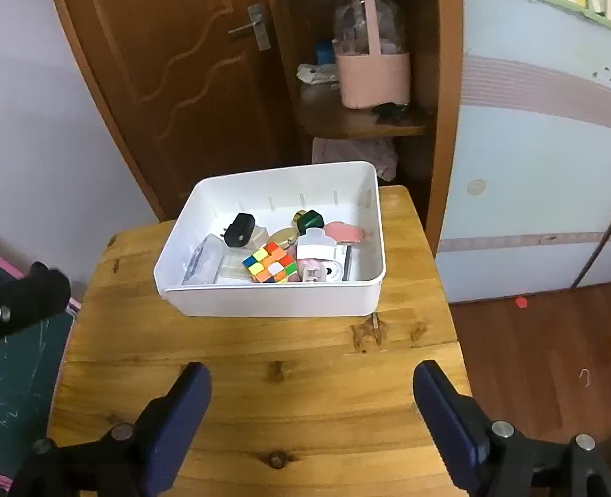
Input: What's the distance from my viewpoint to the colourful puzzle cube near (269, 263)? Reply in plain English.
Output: About 0.411 m.
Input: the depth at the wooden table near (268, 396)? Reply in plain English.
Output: It's roughly 0.345 m from the lens.
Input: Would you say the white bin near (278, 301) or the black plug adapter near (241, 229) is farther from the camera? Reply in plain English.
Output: The black plug adapter, it's more distant.
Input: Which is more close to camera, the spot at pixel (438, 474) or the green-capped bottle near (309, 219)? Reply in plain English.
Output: That's the spot at pixel (438, 474).
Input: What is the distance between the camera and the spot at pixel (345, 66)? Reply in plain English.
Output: It's roughly 0.636 m from the lens.
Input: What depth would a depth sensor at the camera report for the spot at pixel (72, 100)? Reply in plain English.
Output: 0.919 m or so.
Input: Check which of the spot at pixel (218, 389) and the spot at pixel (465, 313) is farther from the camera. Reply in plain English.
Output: Probably the spot at pixel (465, 313).
